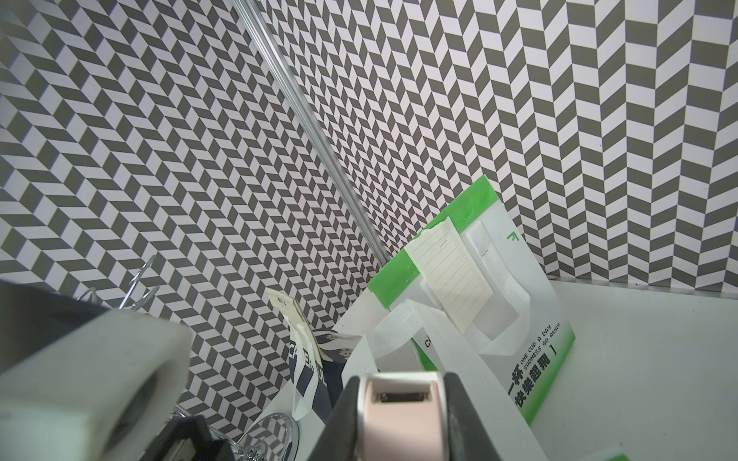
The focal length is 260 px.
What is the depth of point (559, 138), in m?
0.361
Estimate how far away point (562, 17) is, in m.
0.292
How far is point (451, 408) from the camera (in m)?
0.068
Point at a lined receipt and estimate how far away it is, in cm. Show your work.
Pixel: (451, 276)
Edges: (425, 230), (476, 315)
Apparent span = √((476 - 425)² + (315 - 230)²) = 99 px
Physical span ≈ 11.3 cm
Depth = focal length · physical span / apparent span = 260 · 11.3 / 99 = 29.7 cm
